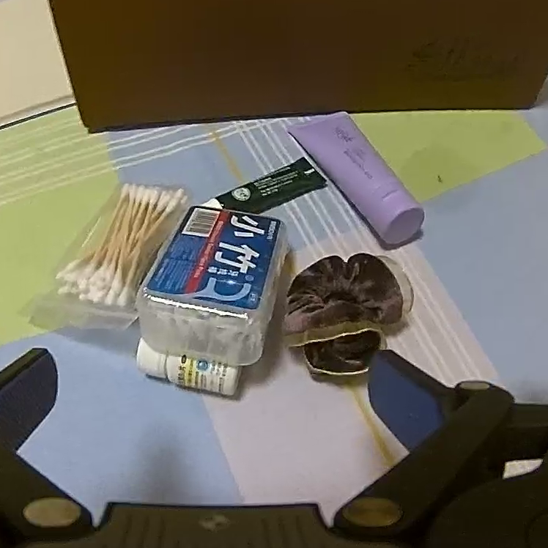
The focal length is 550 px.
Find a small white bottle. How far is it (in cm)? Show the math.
Location: (192, 369)
Endpoints: (135, 356), (240, 386)
Size in the image = √((240 - 135)² + (386 - 356)²) = 109 px
Physical size ≈ 5.0 cm
Distance = focal length · physical size / size in the image = 550 · 5.0 / 109 = 25.2 cm
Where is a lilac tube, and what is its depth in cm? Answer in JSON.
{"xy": [363, 175], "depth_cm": 30.5}
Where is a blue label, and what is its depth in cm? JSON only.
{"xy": [210, 282], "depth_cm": 23.4}
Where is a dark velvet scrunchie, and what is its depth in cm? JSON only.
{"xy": [337, 310], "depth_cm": 23.6}
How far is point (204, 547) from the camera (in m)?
0.05
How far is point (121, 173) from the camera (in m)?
0.34
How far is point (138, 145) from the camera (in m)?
0.36
